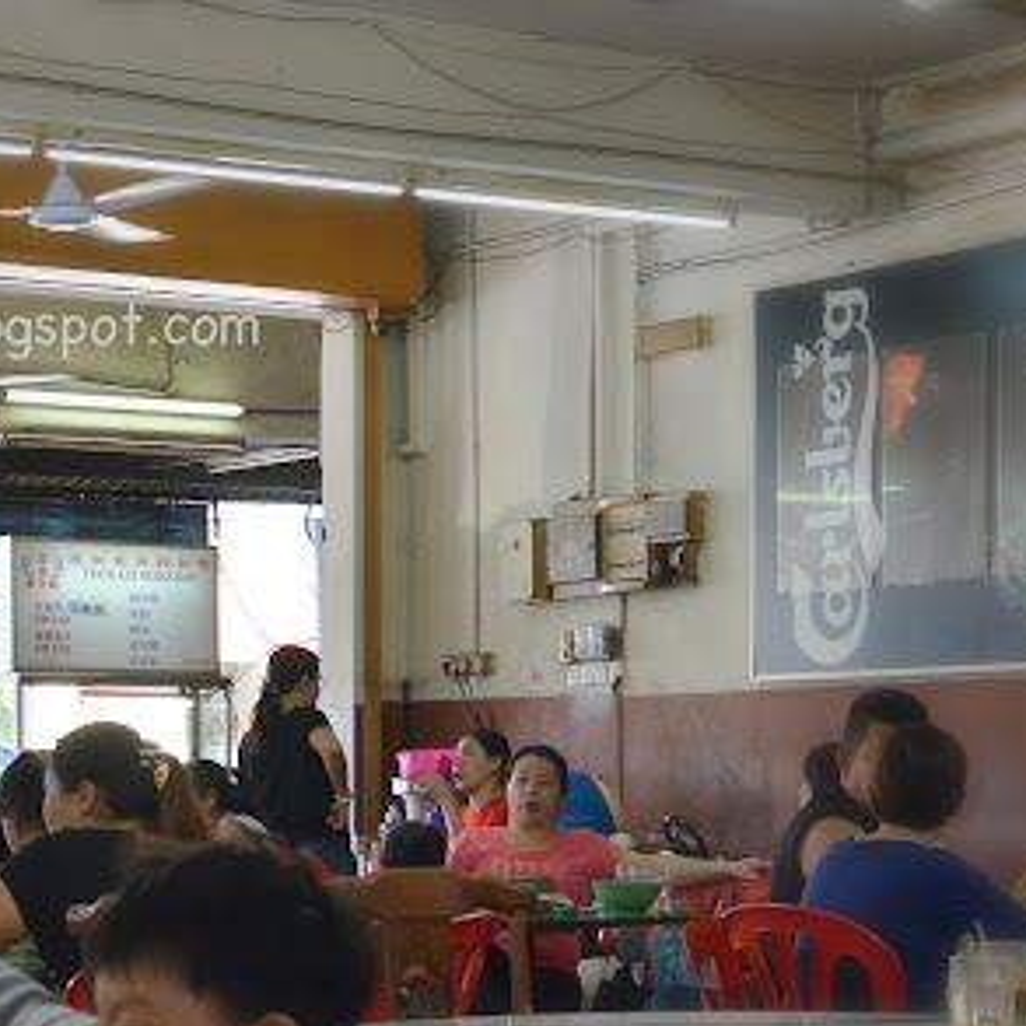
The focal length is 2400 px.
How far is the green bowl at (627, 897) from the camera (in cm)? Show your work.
Edges: (593, 894), (661, 894)
Real size ≈ 16.0 cm
Size in the image = 661 - 593 = 68 px
Depth = focal length * real size / size in the image = 2400 * 16.0 / 68 = 564.7 cm
